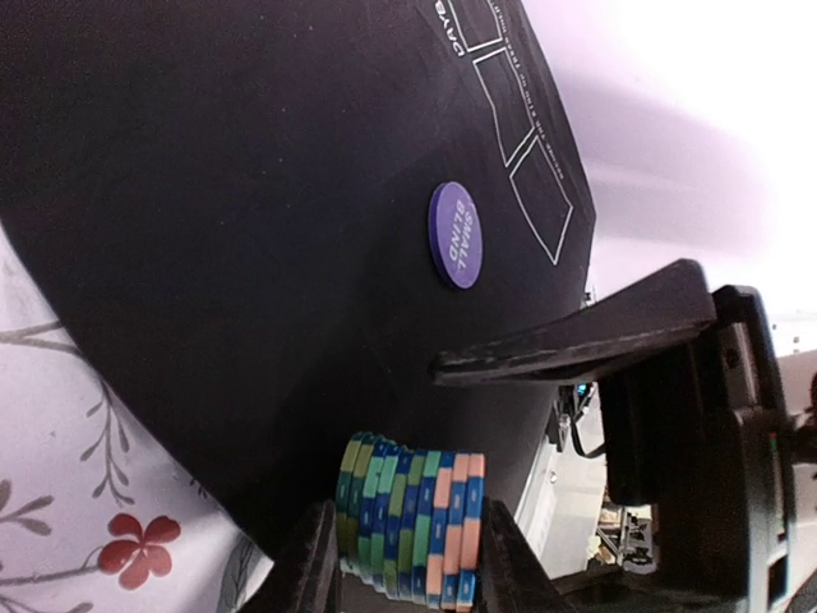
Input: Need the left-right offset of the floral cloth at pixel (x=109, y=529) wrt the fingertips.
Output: left: 5.5 centimetres
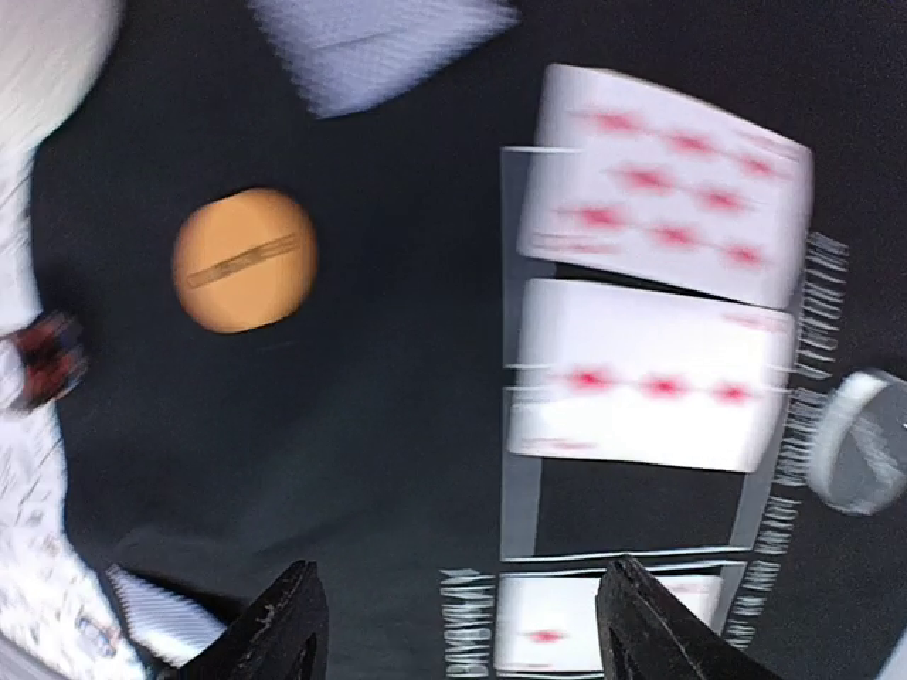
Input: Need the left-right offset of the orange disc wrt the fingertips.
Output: left: 7.7 centimetres
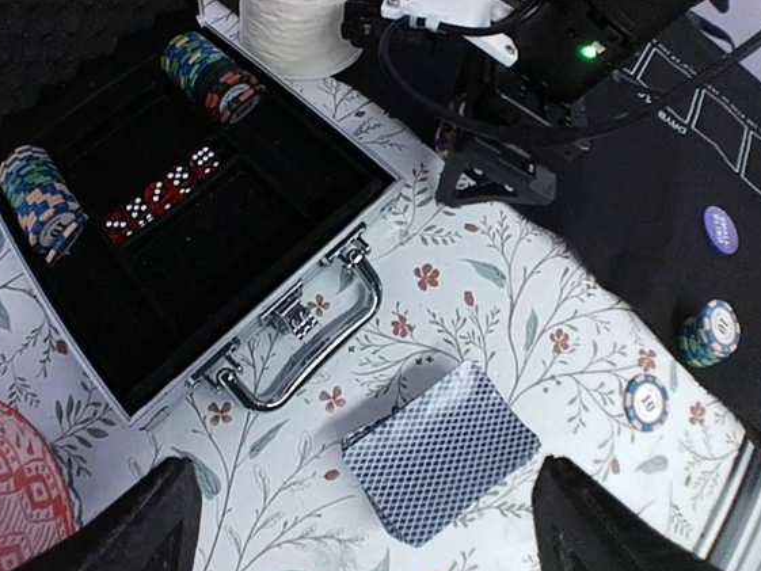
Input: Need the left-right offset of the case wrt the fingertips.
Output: left: 19.2 centimetres
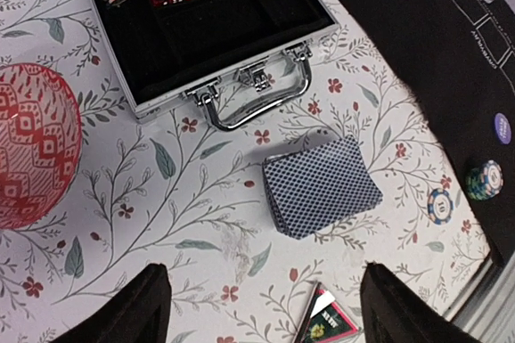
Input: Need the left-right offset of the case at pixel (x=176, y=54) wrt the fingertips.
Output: left: 7.4 centimetres
